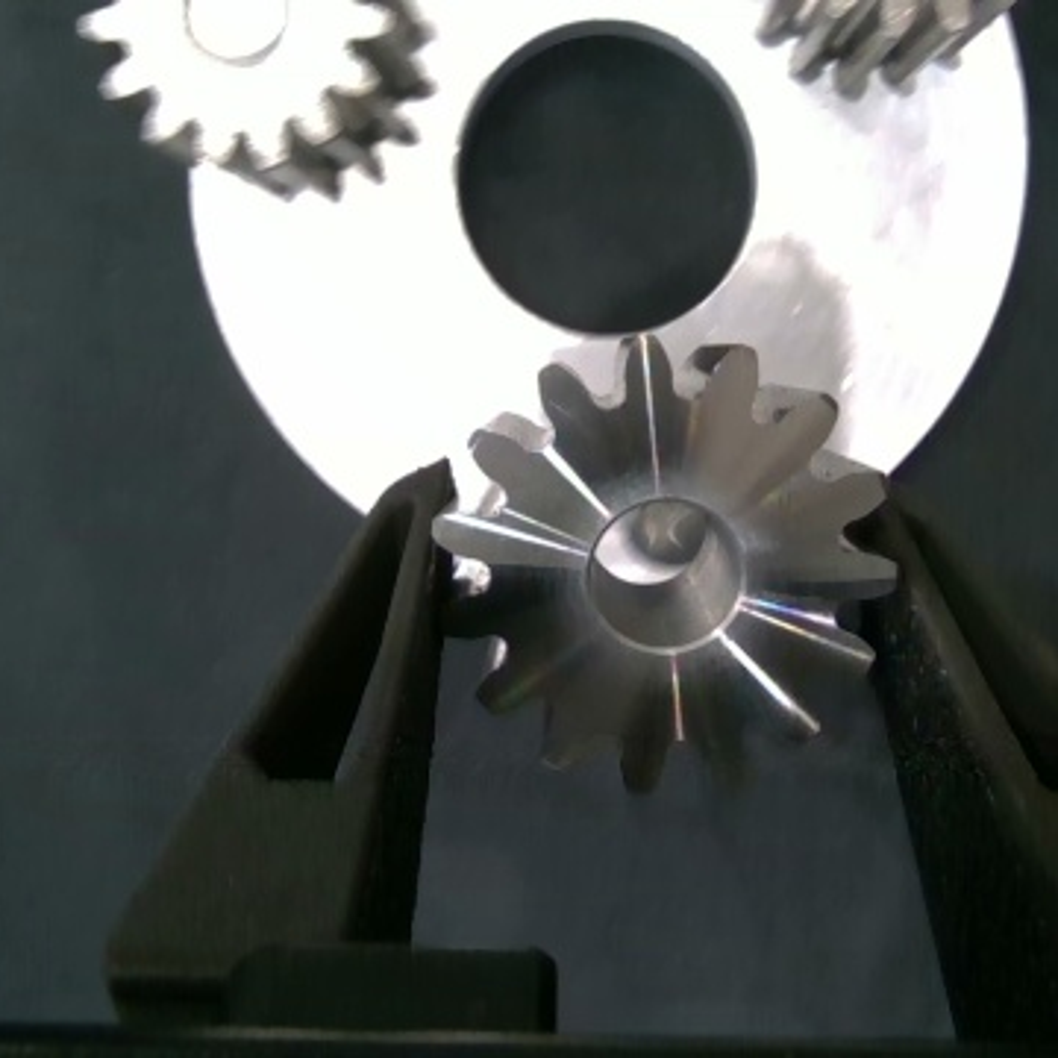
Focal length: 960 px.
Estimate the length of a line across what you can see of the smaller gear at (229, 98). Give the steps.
True size ≈ 4.7 cm
Edges: (110, 98), (415, 98)
Size in pixels = 415 − 110 = 305 px
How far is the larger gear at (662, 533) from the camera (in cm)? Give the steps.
True size ≈ 4.4 cm
Edges: (625, 343), (705, 753)
Size in pixels = √((705 − 625)² + (753 − 343)²) = 418 px
Distance = focal length × true size ÷ size in pixels = 960 × 4.4 ÷ 418 = 10.1 cm
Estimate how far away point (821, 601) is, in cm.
10.0
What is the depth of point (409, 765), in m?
0.09
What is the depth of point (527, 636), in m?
0.10
